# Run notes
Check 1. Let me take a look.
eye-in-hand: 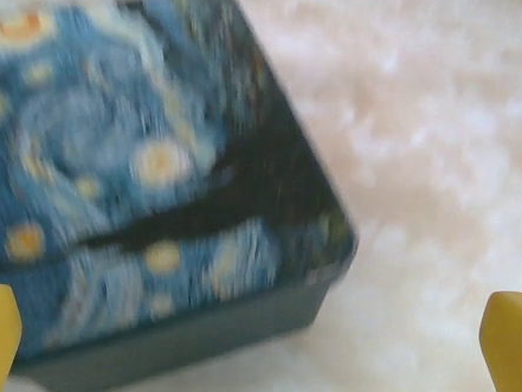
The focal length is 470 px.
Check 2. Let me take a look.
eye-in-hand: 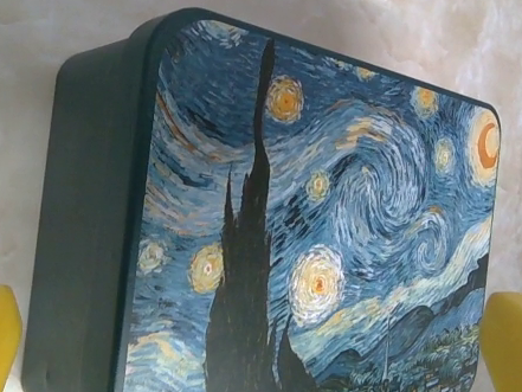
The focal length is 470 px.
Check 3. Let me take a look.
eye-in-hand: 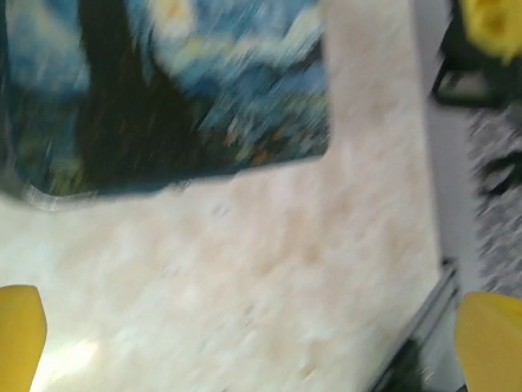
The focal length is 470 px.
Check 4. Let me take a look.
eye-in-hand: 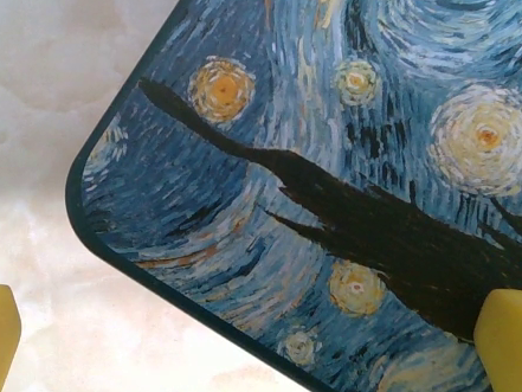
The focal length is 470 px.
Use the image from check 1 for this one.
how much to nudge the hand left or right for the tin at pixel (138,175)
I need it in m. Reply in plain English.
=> It comes to 0.043 metres to the left.
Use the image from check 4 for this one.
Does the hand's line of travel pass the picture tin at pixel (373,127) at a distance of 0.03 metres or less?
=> no
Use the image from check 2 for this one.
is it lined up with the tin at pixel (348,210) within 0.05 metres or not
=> yes
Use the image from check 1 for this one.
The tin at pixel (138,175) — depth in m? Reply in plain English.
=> 0.178 metres, roughly.
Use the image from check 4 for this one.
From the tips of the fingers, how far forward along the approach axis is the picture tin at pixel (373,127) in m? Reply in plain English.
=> It's 0.015 metres.
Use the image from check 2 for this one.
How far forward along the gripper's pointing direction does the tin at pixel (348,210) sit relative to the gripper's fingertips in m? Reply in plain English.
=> Estimated 0.050 metres.
